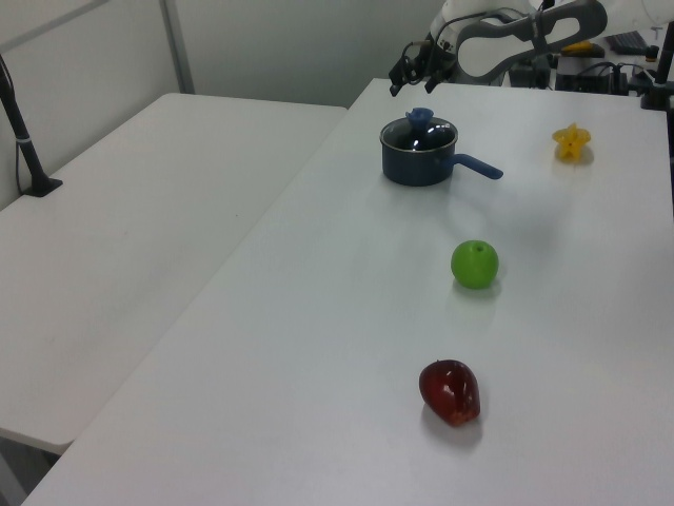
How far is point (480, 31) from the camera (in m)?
1.065
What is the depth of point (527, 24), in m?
1.013
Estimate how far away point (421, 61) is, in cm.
127.7
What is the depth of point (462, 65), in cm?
110.8
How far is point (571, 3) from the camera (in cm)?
97.0
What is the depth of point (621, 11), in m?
0.947
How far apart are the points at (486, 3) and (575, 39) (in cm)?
19.9
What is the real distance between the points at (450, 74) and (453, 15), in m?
0.202
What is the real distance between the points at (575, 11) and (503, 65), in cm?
14.3
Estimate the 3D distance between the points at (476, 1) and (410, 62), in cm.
19.5
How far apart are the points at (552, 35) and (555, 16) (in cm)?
2.8
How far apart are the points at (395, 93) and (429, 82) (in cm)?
9.4
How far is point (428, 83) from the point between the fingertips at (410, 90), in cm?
4.5
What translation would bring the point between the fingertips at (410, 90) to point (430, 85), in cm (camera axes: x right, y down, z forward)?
4.4, -1.1, 0.7
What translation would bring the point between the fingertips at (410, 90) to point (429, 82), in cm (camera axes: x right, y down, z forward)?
4.2, -1.8, 0.8
